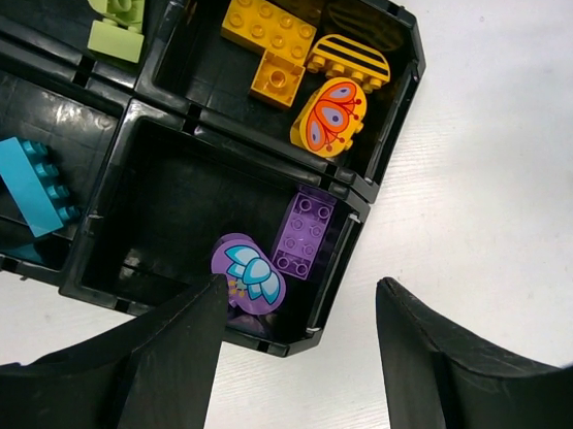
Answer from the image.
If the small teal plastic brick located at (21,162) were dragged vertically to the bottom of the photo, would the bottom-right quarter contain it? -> no
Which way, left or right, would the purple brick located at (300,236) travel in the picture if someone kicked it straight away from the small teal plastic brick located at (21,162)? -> right
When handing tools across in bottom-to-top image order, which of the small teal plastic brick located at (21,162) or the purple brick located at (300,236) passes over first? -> the purple brick
